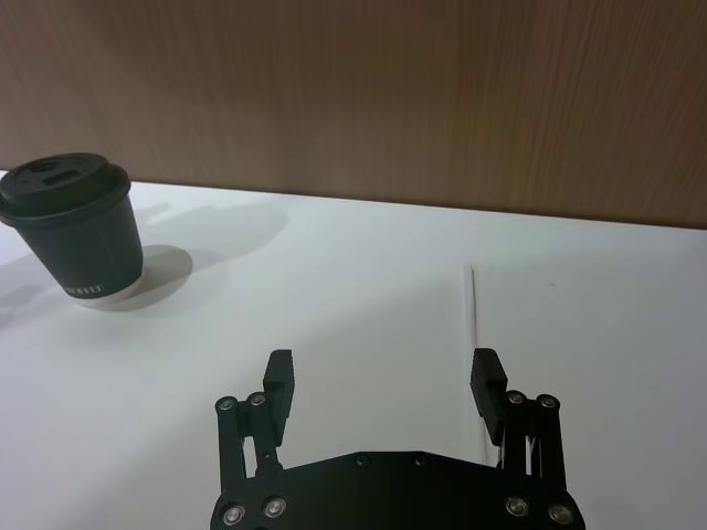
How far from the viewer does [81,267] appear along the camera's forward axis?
0.325 meters

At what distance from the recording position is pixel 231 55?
41.7 cm

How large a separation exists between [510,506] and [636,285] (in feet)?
1.111

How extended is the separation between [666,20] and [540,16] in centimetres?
9.1

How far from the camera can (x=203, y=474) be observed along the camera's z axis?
0.249 meters

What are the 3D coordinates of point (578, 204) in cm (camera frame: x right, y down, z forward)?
(22.4, -6.1, 43.4)

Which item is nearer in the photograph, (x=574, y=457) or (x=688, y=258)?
(x=574, y=457)

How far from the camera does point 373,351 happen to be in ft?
1.040

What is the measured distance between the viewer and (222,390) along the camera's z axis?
0.293 meters

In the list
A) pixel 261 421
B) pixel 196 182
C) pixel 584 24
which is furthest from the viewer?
pixel 196 182

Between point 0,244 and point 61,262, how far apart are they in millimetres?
189

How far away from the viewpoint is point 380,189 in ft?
1.553

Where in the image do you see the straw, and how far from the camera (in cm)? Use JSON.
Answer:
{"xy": [472, 299], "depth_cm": 35.6}

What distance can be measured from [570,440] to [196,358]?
255 millimetres

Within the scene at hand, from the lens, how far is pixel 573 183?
1.385 feet

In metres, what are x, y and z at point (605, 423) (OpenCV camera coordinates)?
(0.156, 0.099, 0.268)

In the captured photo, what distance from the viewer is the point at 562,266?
1.270 feet
